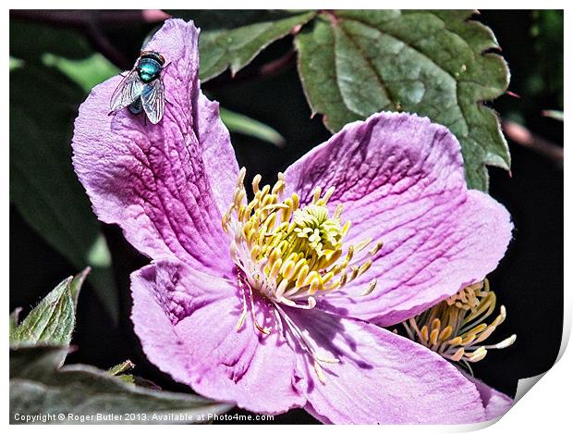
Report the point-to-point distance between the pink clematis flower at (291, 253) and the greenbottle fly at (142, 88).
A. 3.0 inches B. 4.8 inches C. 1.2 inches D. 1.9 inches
C

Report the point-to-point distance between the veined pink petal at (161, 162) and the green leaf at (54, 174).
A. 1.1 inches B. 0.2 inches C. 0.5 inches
A

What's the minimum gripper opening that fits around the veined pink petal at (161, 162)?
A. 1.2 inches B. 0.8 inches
B

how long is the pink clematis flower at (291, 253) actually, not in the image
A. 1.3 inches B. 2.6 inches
B

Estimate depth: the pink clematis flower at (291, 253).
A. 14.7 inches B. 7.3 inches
B

